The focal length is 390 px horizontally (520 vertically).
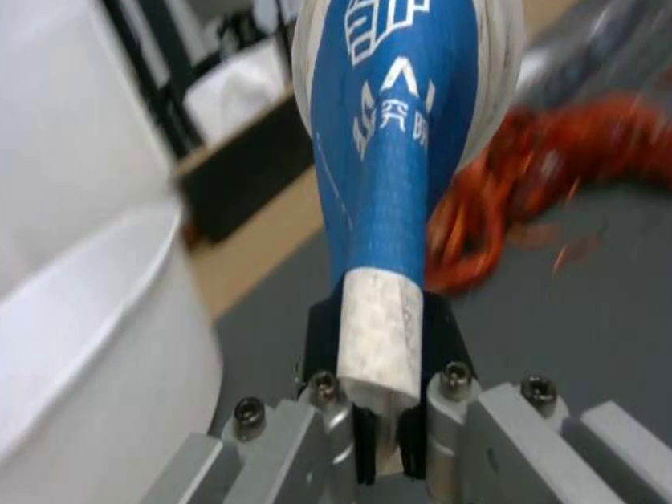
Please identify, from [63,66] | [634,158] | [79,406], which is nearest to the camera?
[79,406]

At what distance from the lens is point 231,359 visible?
296 mm

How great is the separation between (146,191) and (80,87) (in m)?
0.110

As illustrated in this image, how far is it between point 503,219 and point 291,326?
0.517 feet

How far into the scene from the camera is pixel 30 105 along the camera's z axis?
42.9 centimetres

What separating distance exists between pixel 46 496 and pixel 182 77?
596 mm

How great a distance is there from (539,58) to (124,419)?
43.9cm

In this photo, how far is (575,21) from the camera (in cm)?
44.3

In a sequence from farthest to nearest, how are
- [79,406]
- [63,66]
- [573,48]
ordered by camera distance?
[63,66], [573,48], [79,406]

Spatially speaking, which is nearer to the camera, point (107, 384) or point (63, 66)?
point (107, 384)

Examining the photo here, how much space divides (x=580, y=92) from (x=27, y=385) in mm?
466

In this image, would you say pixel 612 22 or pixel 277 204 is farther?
pixel 277 204

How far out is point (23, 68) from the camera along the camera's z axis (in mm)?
423

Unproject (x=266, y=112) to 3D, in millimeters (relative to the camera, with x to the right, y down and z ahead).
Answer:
(-82, -123, 463)

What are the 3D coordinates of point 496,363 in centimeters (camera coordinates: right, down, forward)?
(8.2, 4.3, 19.7)

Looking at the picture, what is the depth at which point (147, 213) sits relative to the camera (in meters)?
0.308

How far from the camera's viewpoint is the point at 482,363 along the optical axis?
200mm

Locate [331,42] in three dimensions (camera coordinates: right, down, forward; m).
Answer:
(-0.001, -0.058, 0.145)

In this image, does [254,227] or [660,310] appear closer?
[660,310]

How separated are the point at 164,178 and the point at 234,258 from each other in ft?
0.534

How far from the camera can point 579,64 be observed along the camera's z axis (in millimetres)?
348

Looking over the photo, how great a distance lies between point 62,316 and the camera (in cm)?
30.8

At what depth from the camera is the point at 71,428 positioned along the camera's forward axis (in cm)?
15.3
